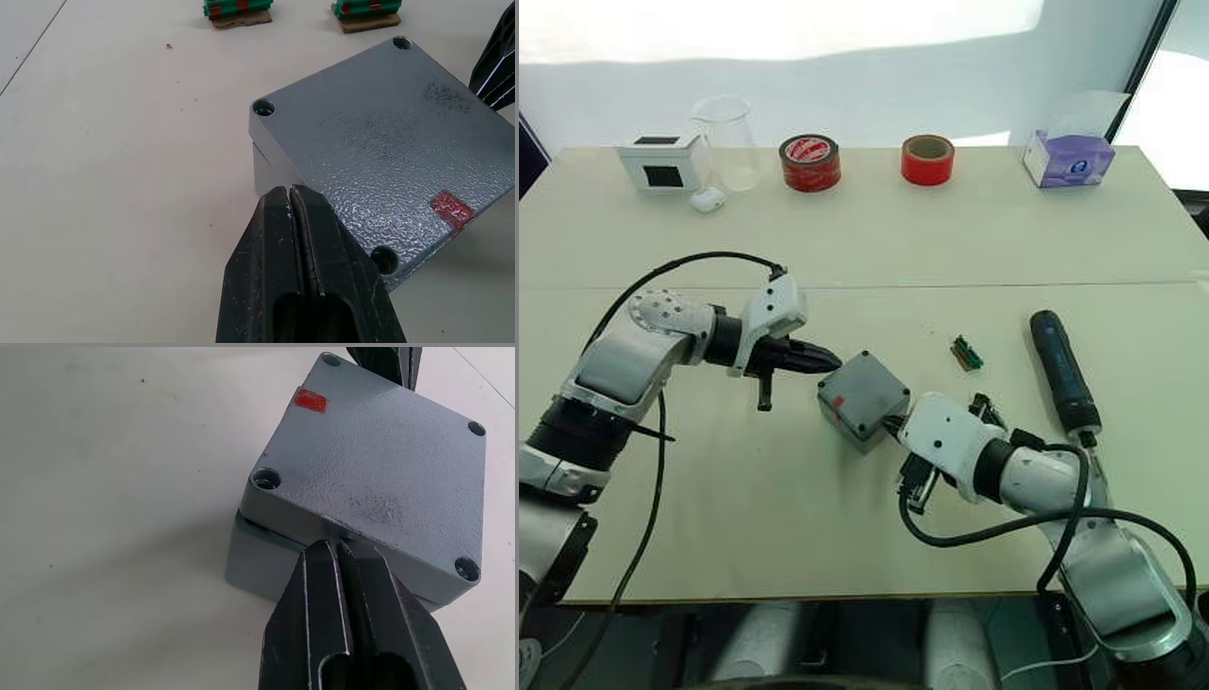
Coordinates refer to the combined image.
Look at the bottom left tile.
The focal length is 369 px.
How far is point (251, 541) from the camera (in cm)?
11.2
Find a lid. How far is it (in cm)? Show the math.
Position in the image: (376, 476)
Edges: (276, 429), (482, 528)
Span in the image = sqrt((482 - 276)^2 + (528 - 429)^2) = 229 px
Actual span ≈ 6.7 cm
Depth = focal length * actual span / span in the image = 369 * 6.7 / 229 = 10.8 cm
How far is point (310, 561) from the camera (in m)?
0.087
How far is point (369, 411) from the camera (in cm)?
12.3
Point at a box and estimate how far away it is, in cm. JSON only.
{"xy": [260, 557], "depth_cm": 11.8}
